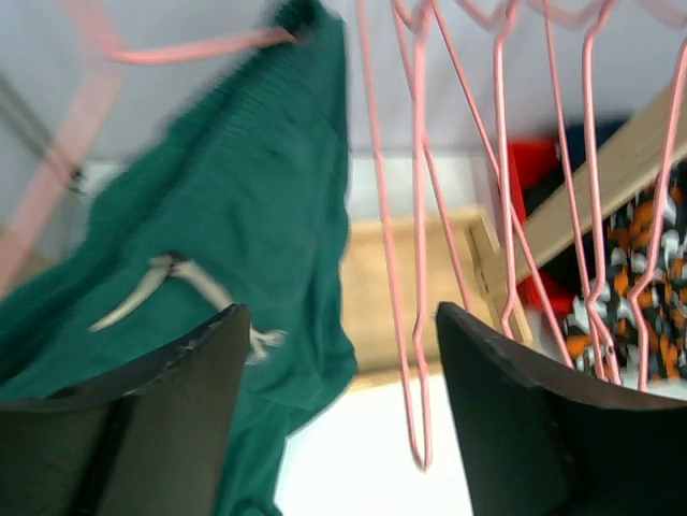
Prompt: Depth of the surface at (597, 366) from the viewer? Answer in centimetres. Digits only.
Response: 57.0

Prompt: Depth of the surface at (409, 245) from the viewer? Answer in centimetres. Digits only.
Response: 67.0

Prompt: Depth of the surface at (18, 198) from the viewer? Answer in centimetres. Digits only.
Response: 57.9

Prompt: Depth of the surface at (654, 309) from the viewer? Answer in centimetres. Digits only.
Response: 53.6

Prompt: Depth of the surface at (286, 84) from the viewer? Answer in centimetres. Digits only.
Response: 26.6

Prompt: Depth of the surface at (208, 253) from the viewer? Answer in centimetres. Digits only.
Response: 26.1

